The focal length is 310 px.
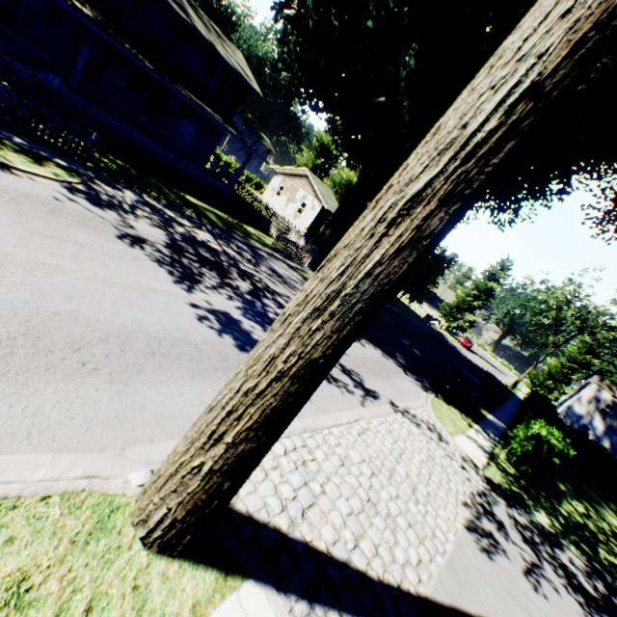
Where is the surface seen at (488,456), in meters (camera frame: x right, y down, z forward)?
(7.43, 6.11, 12.74)

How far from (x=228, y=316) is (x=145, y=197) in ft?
26.2

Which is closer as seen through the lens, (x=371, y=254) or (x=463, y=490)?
(x=371, y=254)

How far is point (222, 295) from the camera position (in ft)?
32.3

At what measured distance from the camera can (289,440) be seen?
243 inches

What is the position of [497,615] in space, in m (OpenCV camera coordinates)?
(3.56, 5.77, 5.79)

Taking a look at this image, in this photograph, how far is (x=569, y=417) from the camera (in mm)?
37250

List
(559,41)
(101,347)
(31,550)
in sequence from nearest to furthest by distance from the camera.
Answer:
(559,41)
(31,550)
(101,347)

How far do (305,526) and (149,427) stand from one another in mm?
2789

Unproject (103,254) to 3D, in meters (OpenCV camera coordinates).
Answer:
(-5.00, -1.31, 7.53)

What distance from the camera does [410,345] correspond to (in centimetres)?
2300

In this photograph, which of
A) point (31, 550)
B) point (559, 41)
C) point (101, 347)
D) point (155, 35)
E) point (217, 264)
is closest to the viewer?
point (559, 41)

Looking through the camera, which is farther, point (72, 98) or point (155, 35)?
point (155, 35)

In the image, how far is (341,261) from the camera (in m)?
2.50

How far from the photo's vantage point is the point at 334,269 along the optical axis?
99.3 inches

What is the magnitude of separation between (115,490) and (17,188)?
820cm

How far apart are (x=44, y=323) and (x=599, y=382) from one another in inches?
1981

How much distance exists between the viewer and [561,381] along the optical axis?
53094 mm

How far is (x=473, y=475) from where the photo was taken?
410 inches

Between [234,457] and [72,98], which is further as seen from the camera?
[72,98]

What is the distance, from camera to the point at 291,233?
24.1 m

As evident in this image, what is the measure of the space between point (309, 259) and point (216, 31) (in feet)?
63.3

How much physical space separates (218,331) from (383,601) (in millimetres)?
6080
